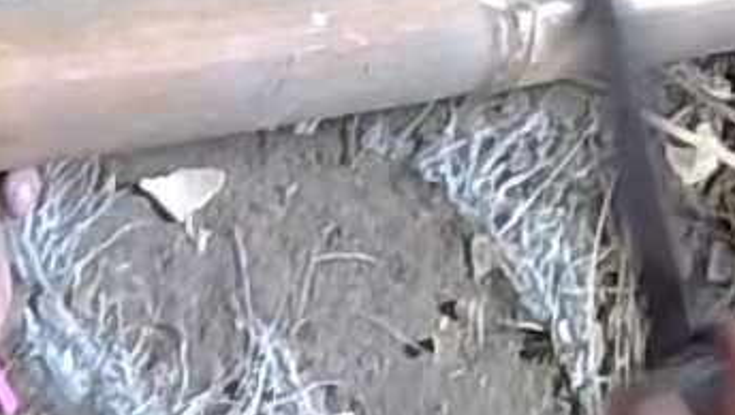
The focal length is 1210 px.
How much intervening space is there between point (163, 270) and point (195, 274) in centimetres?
1.9

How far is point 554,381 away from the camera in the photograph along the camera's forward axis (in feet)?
2.322

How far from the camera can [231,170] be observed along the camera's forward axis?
747 mm

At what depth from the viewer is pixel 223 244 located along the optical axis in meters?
0.726

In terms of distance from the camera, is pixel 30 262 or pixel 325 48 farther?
pixel 30 262

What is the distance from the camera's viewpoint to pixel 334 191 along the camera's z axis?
0.747m

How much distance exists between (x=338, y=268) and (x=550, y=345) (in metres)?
0.133

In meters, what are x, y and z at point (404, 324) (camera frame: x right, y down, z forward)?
(0.022, 0.068, 0.713)

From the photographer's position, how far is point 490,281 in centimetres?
72.3

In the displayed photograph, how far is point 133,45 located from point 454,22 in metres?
0.144

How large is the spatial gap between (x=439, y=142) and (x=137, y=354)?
22.5 cm

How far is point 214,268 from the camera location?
0.718m

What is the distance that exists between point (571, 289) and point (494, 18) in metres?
0.239

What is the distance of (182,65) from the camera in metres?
0.474

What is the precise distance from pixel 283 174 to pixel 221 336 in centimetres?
11.2

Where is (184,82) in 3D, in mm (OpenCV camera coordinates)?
(-72, -50, 475)

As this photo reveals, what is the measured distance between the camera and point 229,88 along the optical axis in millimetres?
484

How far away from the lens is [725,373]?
47.3cm

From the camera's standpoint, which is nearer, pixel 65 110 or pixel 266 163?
pixel 65 110

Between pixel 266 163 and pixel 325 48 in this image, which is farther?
pixel 266 163

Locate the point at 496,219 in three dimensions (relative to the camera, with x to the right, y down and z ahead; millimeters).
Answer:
(79, 7, 737)
